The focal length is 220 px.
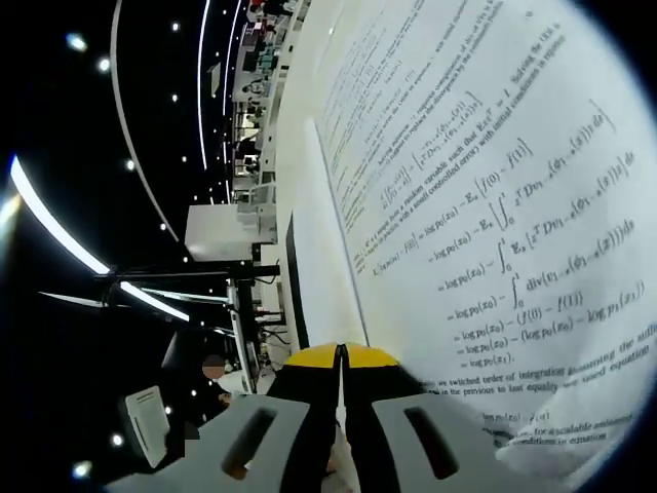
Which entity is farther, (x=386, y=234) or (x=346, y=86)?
(x=346, y=86)

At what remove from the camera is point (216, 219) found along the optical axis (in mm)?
4079

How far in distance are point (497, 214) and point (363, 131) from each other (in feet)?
0.266

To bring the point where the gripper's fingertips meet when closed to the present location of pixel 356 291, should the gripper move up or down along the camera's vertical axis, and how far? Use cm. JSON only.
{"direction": "up", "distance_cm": 4.0}

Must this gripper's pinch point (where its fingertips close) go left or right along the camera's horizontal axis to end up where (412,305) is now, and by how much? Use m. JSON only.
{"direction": "right", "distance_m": 0.022}

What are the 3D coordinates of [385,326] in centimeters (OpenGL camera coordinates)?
(2.1, -3.3, -8.9)

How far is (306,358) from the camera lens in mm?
92

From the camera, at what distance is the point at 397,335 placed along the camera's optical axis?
80 millimetres

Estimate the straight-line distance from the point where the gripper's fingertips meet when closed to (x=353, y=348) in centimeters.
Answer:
2.9

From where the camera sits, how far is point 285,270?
48.0cm

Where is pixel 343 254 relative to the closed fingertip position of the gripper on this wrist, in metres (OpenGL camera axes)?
(0.000, 0.060, -0.005)

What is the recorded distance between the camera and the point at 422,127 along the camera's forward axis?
60mm

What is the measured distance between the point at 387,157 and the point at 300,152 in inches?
10.25

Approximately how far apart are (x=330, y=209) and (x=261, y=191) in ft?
10.472

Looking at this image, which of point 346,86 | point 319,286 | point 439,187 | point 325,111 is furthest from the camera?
point 319,286

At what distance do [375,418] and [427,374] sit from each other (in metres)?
0.024

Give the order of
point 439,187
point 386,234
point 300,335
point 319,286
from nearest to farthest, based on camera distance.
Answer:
point 439,187 → point 386,234 → point 319,286 → point 300,335

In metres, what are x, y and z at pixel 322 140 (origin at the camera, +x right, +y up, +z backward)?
(-0.012, 0.091, -0.161)

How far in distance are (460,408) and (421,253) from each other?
5.3 cm

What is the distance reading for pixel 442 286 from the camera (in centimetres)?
5.8

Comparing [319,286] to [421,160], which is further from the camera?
[319,286]

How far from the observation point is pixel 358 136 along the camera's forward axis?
0.339 feet

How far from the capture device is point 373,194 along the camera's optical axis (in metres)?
0.094

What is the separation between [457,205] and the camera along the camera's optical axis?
0.169 ft

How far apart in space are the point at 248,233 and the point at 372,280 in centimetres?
446.4

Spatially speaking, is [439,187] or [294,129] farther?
[294,129]

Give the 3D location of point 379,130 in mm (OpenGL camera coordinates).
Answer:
(19, 53, -85)
